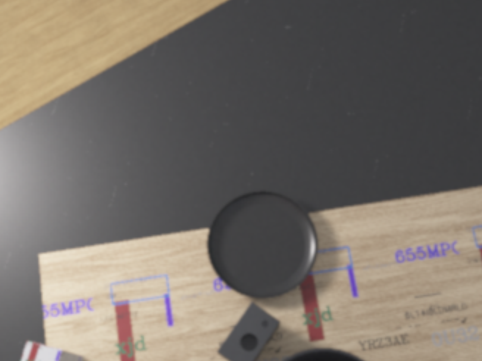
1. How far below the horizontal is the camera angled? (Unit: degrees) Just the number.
71
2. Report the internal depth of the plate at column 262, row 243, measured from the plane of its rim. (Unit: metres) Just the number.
0.010
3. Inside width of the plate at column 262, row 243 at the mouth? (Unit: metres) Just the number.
0.136
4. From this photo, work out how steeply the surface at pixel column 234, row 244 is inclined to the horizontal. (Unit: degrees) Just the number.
0
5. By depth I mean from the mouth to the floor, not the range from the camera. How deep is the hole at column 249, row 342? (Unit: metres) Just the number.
0.026
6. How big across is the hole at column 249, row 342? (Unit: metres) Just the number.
0.020
